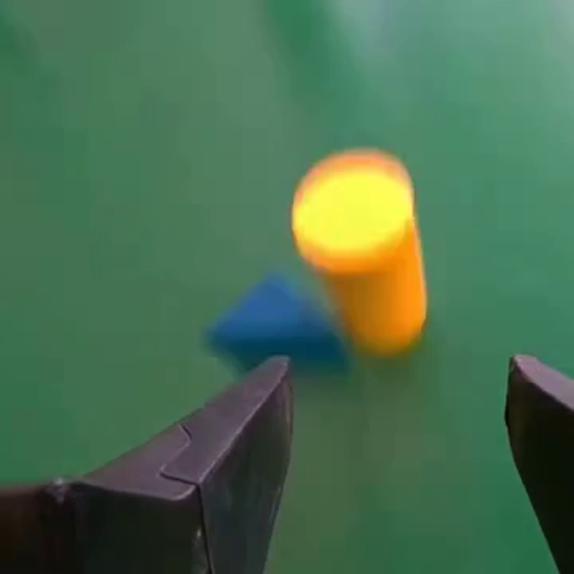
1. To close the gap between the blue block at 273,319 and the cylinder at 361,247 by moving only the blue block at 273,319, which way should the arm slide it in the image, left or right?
right
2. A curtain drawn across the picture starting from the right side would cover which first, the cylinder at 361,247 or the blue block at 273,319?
the cylinder
